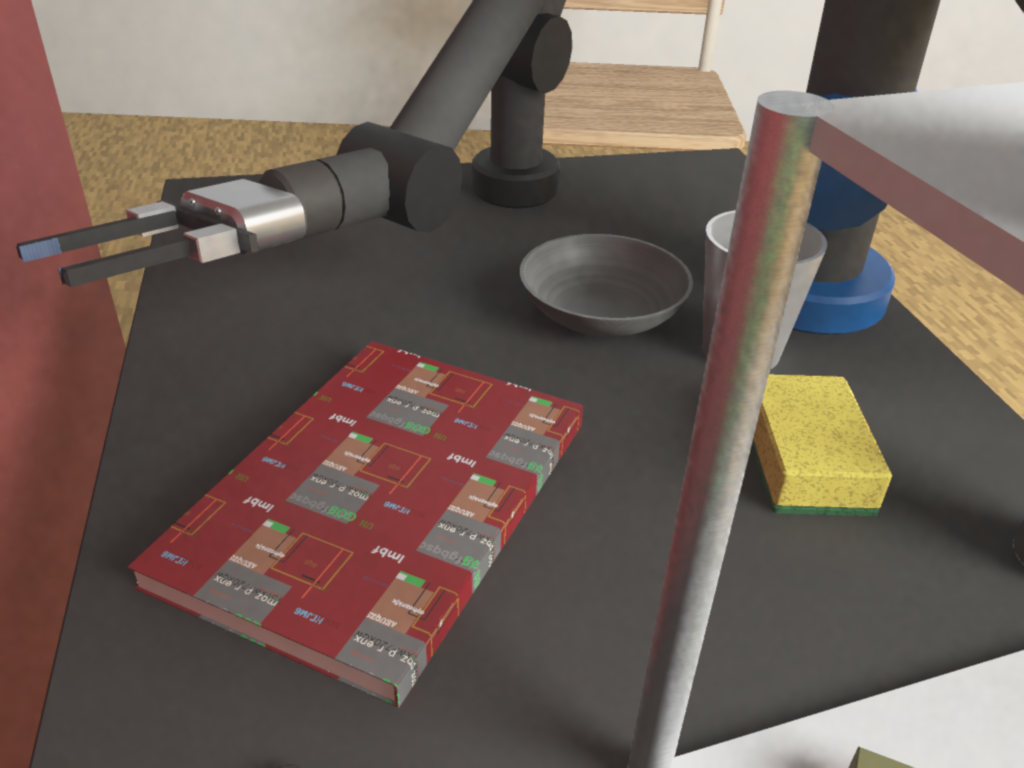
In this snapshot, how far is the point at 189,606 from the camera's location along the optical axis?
485 millimetres

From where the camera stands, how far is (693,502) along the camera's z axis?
12.02 inches

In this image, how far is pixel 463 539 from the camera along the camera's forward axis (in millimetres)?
511

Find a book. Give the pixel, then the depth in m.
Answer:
(365, 517), 0.523 m

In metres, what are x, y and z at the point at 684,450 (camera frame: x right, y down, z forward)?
(0.117, 0.045, 0.607)

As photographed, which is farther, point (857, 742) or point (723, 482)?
point (857, 742)

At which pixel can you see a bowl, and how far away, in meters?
(605,283), 0.773 meters

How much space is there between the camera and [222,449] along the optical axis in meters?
0.594

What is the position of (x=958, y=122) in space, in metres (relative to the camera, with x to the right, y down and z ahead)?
(0.110, -0.065, 0.222)

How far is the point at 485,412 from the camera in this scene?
1.984 feet

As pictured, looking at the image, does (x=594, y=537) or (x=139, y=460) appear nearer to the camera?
(x=594, y=537)

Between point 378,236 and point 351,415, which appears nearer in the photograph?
point 351,415

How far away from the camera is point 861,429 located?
57.5 centimetres

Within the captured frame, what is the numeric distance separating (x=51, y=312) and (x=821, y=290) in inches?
25.71

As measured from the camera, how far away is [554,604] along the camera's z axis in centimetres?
49.9

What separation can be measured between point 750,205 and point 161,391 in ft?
1.680

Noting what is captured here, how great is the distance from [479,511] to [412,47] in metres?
2.482

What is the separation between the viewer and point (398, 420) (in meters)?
0.595

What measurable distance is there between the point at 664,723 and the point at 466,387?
302mm
